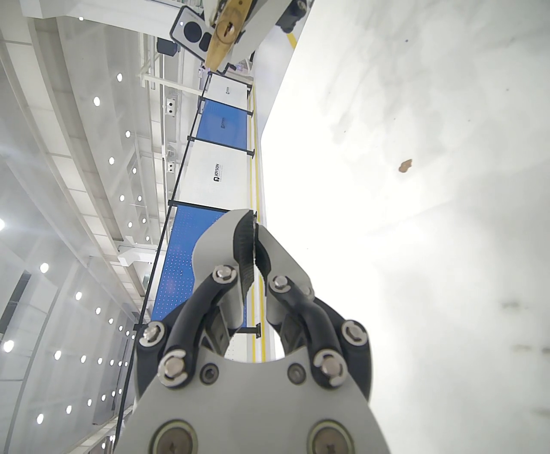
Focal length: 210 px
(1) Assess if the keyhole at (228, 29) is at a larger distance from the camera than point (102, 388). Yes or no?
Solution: No.
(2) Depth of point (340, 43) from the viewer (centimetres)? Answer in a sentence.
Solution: The estimated depth of point (340, 43) from the camera is 33.2 cm.
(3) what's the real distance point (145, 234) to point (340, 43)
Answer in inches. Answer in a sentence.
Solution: The straight-line distance between point (145, 234) and point (340, 43) is 292.5 in.
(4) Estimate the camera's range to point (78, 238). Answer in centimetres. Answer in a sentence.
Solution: The range from the camera to point (78, 238) is 487.6 cm.
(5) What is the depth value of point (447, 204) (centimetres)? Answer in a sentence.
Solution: Measured from the camera, point (447, 204) is 15.3 cm away.
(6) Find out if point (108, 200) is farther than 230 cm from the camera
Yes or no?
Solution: Yes.
